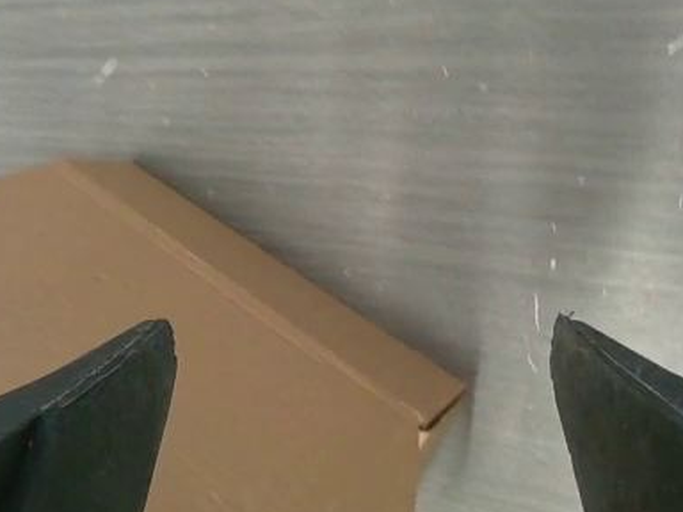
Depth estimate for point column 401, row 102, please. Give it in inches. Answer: around 14.0 inches
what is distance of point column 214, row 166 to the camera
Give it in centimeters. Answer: around 42.3 centimeters
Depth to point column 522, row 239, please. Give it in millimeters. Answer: around 336 millimeters
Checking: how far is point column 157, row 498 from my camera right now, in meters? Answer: around 0.243 meters
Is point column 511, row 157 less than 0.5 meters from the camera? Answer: yes
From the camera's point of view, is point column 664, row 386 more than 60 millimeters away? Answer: yes
